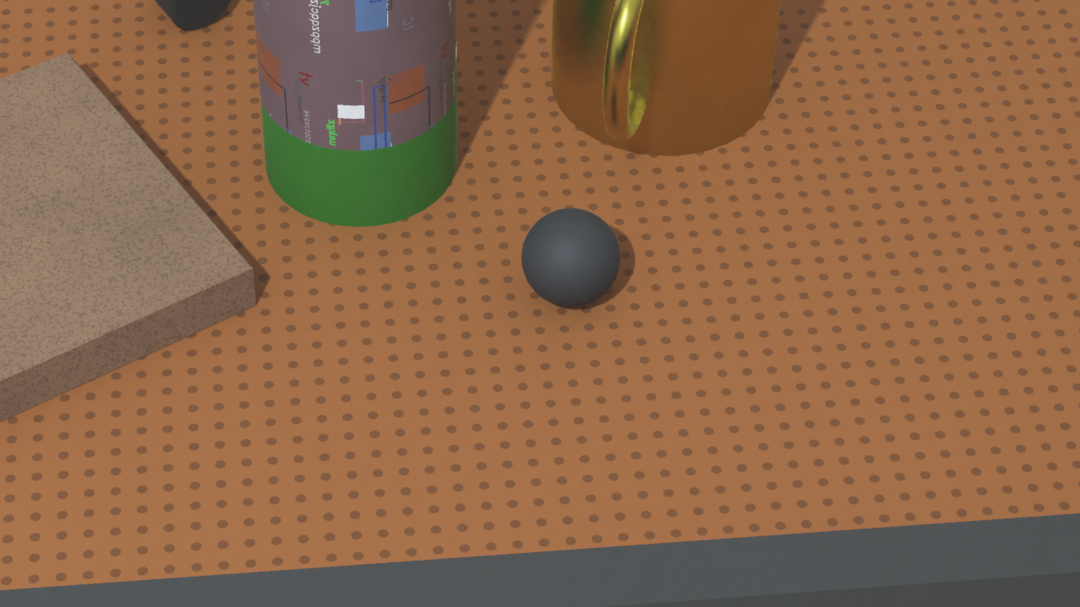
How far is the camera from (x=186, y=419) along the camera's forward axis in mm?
986

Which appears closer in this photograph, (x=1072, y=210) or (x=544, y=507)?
(x=544, y=507)

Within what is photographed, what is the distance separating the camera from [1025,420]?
0.993m

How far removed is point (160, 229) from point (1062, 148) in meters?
0.360

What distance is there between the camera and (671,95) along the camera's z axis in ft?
3.497

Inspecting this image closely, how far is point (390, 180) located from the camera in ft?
3.422

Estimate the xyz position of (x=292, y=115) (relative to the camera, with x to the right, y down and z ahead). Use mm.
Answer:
(-93, -70, 1026)

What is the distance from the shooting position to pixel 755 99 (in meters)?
1.091

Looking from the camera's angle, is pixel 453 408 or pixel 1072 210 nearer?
pixel 453 408

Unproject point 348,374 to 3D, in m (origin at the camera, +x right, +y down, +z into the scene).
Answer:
(-0.070, 0.026, 1.003)

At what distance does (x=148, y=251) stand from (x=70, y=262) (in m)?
0.029

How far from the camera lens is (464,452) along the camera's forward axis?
3.206ft

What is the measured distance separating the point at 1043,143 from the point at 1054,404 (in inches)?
5.60

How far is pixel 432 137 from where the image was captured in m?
1.042

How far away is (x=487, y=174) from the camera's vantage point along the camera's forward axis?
1.079 meters

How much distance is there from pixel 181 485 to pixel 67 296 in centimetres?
8.8

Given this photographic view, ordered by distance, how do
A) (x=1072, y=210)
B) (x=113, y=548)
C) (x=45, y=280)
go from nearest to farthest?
(x=113, y=548) → (x=45, y=280) → (x=1072, y=210)
